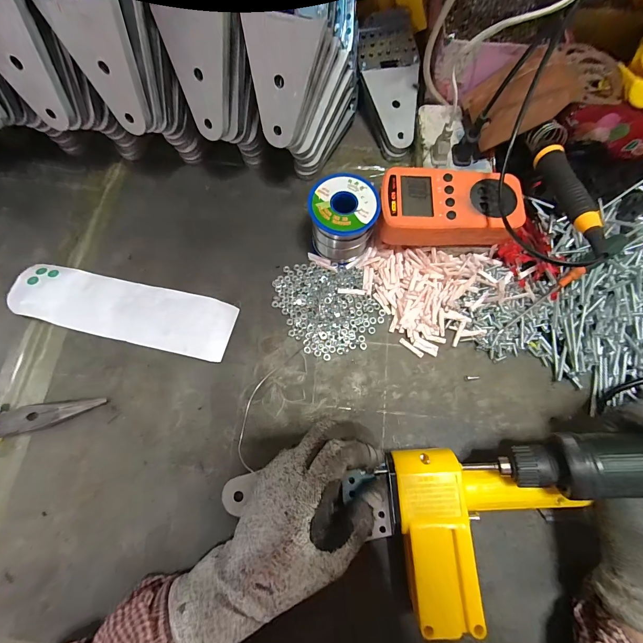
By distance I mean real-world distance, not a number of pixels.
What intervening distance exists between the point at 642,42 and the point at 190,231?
0.538 meters

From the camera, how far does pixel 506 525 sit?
0.271 m

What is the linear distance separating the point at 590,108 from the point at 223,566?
516 mm

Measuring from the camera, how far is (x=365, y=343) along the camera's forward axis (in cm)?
31.8

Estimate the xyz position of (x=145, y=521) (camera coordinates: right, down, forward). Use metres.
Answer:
(-0.147, 0.167, 0.266)

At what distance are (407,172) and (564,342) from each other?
0.225m

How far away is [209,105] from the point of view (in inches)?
11.89

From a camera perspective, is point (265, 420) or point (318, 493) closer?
point (318, 493)

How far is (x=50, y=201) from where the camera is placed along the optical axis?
37.9cm

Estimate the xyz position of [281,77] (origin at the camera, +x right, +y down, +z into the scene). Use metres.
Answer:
(-0.033, -0.204, 0.280)

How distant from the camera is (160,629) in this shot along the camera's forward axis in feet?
0.642

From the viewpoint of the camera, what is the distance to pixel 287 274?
342 mm

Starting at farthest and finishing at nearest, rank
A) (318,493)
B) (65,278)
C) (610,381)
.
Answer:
1. (65,278)
2. (610,381)
3. (318,493)

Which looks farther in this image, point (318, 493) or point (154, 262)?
point (154, 262)

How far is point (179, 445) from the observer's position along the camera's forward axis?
0.287 metres

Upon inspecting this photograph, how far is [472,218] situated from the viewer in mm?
289

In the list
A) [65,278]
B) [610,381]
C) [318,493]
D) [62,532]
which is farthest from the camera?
[65,278]

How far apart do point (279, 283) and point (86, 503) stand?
0.257 m

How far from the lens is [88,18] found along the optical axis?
250mm

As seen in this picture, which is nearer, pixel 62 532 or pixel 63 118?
pixel 62 532

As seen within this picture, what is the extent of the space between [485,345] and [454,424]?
0.083 meters

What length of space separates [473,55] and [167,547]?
553 millimetres

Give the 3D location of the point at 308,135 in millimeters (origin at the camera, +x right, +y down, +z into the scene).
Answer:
(-13, -189, 337)
